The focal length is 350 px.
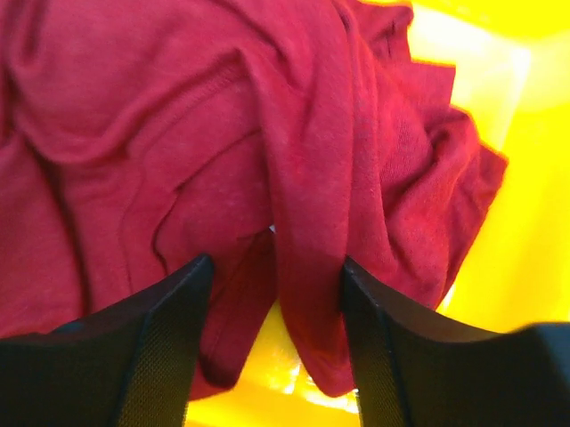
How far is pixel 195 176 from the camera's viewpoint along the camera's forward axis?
0.404 ft

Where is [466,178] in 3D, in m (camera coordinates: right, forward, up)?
(0.073, 0.142, 0.016)

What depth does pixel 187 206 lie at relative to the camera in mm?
125

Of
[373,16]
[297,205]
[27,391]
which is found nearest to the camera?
[27,391]

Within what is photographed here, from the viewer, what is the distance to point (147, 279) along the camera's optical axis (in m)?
0.136

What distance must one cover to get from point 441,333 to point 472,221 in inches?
3.85

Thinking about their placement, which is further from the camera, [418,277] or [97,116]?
[418,277]

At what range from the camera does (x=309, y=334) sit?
136 millimetres

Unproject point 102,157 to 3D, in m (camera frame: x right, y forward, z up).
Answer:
(-0.065, 0.122, 0.021)

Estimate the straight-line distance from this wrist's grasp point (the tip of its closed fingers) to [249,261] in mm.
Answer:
17

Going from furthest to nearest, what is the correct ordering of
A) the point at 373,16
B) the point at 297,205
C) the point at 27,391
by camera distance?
the point at 373,16
the point at 297,205
the point at 27,391

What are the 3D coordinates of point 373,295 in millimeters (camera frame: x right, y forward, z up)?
(24, 95, -21)

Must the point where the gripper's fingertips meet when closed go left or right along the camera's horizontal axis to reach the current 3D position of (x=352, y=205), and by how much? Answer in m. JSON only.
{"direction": "right", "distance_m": 0.029}

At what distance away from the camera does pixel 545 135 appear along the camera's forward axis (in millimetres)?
143

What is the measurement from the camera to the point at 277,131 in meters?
0.107

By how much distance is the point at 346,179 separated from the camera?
0.112 meters

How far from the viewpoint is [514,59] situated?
0.156 m

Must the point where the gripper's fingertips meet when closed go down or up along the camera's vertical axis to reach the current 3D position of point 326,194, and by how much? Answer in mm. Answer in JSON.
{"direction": "up", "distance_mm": 26}

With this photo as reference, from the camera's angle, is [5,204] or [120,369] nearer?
[120,369]

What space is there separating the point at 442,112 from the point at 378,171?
0.044 metres

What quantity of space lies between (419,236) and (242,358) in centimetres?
8.7

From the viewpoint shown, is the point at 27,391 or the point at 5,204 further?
the point at 5,204

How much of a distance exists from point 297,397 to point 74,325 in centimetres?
11.7

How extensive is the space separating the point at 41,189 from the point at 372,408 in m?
0.136

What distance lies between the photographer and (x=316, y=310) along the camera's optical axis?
5.07 inches

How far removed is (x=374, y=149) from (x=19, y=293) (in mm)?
142

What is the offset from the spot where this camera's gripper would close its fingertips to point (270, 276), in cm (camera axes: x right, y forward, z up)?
(0.0, -1.2, -0.4)
